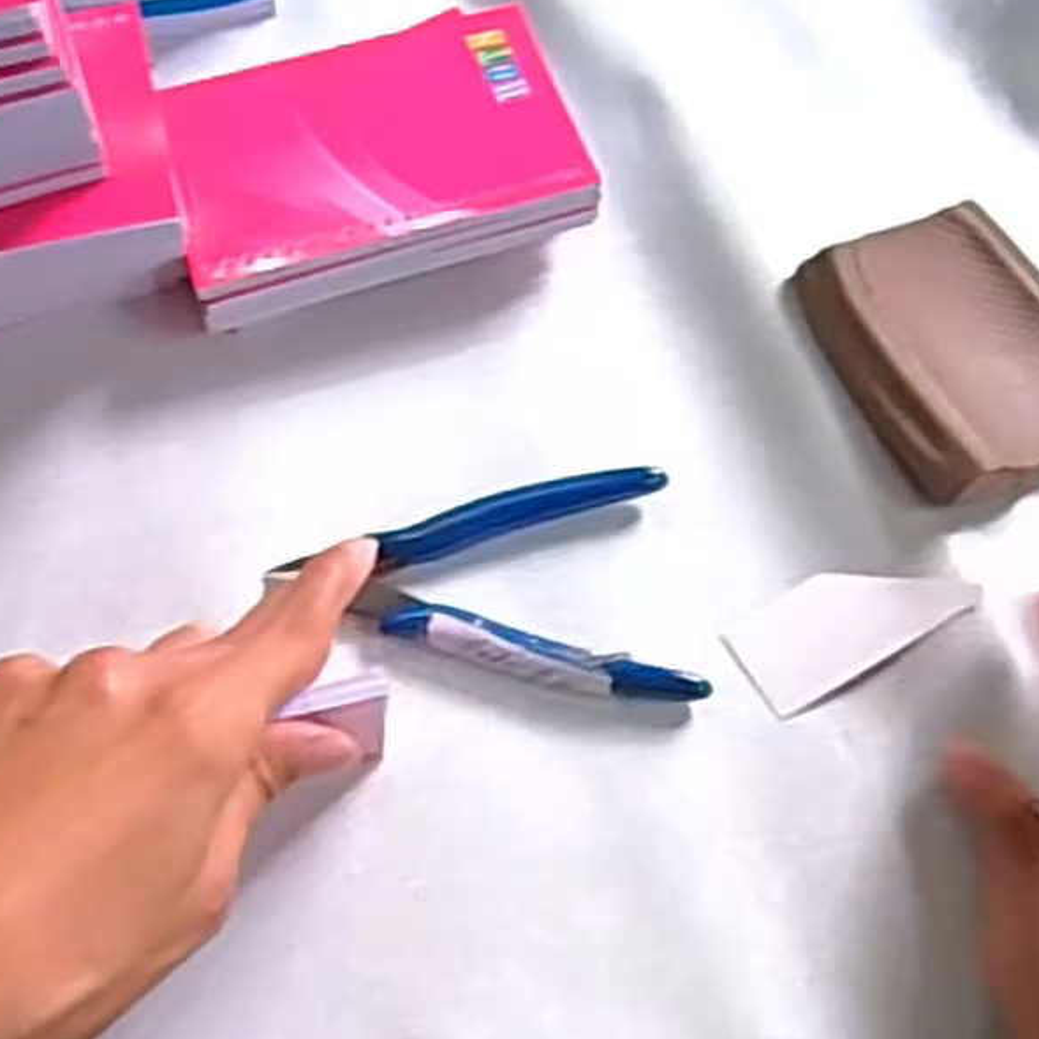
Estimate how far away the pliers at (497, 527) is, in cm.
40.7
